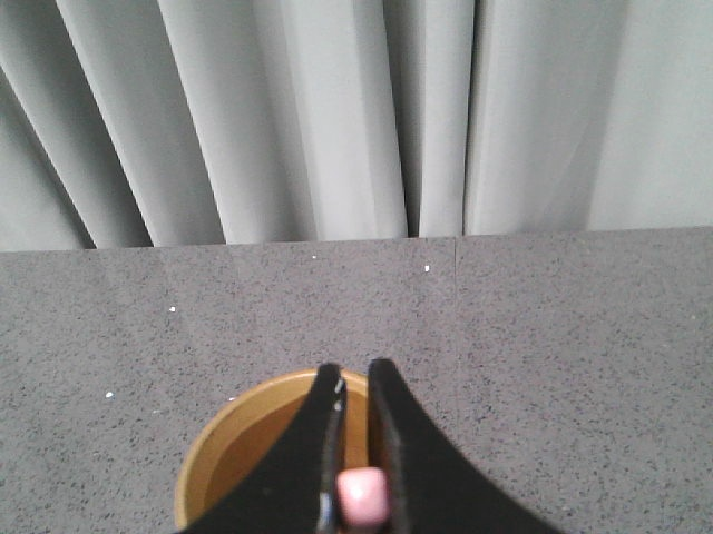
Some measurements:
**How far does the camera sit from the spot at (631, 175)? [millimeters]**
About 501 millimeters from the camera.

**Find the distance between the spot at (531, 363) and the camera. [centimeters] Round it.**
I'd estimate 37 centimeters.

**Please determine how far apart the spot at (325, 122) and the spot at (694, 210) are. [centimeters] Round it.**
~33 centimeters

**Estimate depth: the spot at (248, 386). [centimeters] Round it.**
It's 39 centimeters away.

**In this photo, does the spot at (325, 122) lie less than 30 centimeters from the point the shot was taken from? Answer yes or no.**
no

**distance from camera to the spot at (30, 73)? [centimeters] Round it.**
Roughly 49 centimeters.

